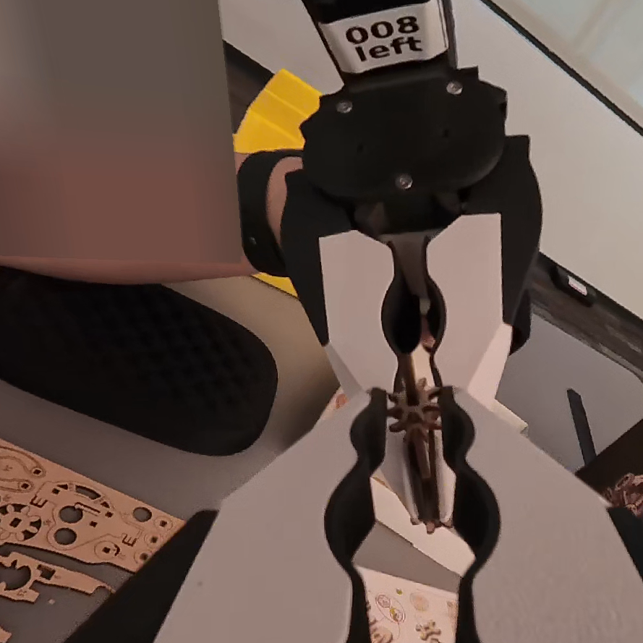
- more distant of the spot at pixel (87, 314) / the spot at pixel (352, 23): spot at pixel (87, 314)
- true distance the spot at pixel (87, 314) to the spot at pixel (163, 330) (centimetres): 4.6
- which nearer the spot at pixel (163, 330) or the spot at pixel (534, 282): spot at pixel (163, 330)
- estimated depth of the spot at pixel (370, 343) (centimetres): 18.9
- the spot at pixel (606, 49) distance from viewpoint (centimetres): 266.9
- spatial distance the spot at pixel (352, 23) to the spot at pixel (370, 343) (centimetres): 9.9
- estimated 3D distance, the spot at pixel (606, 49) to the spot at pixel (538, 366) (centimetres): 251.6
